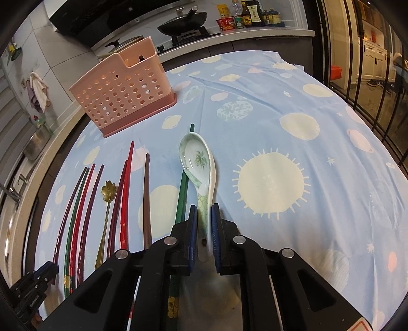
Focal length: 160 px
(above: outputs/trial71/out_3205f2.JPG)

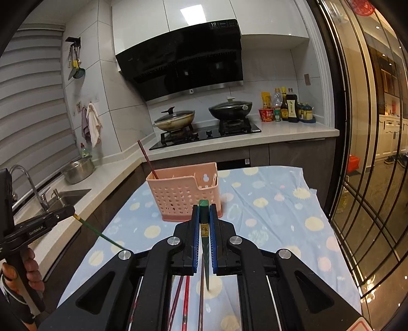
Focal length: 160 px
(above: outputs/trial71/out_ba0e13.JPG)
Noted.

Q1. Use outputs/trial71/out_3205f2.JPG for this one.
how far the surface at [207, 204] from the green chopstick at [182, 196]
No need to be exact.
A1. About 3 centimeters

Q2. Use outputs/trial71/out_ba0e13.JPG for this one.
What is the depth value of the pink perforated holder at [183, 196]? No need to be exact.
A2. About 41 centimeters

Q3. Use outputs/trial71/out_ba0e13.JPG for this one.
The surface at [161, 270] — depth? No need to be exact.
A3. About 6 centimeters

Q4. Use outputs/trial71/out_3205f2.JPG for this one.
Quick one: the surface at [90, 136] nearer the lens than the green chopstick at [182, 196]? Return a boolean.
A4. False

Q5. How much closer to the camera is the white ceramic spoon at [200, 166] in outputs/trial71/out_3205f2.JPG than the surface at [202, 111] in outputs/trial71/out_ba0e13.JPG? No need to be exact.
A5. 119 centimeters

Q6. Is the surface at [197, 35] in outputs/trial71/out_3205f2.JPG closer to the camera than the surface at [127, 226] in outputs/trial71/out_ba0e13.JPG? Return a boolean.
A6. False

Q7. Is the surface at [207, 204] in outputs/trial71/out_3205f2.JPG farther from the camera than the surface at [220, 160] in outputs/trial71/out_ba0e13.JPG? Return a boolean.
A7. False

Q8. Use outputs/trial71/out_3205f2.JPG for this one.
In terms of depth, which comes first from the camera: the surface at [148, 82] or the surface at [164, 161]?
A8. The surface at [164, 161]

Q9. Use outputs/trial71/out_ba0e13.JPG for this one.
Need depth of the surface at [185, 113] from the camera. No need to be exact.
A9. About 108 centimeters

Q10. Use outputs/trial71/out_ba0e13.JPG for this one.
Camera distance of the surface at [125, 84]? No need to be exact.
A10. About 101 centimeters

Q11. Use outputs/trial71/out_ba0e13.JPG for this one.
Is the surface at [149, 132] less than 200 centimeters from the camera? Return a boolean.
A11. True

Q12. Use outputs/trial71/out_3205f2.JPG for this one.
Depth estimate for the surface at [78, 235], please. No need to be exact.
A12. About 15 centimeters

